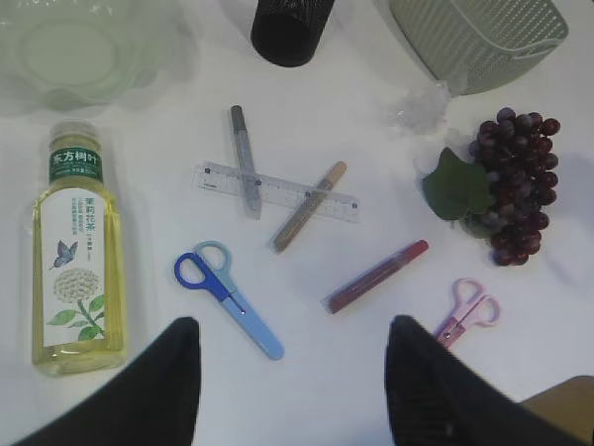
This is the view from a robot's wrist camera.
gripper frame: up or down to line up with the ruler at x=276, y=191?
down

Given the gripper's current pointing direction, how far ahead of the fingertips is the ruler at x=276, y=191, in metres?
0.354 meters

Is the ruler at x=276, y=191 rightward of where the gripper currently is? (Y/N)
N

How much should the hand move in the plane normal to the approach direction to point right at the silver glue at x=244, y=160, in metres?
left by 0.047 meters and down by 0.045 meters

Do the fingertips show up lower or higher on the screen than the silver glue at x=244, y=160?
lower

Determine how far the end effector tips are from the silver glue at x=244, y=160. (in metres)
0.381 meters

